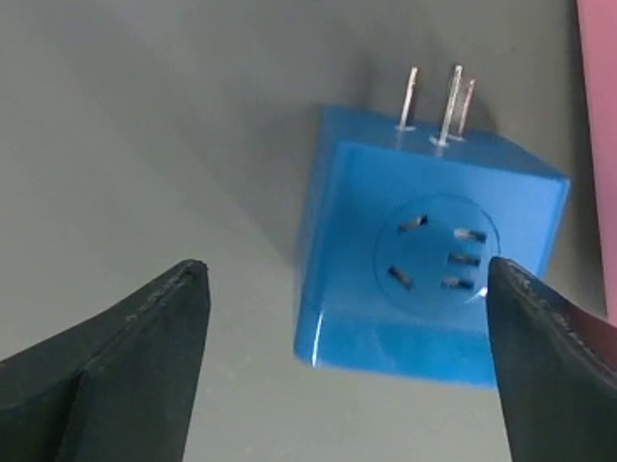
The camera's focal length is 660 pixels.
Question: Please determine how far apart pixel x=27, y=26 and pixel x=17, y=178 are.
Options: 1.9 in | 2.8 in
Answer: 1.9 in

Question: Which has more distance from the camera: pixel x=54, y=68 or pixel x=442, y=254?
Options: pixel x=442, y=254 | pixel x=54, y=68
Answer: pixel x=54, y=68

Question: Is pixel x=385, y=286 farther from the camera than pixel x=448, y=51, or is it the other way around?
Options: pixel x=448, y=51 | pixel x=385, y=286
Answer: pixel x=448, y=51

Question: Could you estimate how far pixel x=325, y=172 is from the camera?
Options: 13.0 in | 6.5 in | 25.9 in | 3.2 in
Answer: 6.5 in

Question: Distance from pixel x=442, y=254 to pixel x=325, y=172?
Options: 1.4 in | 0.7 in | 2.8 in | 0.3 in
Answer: 1.4 in

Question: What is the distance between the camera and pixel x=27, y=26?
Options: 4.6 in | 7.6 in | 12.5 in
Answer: 7.6 in

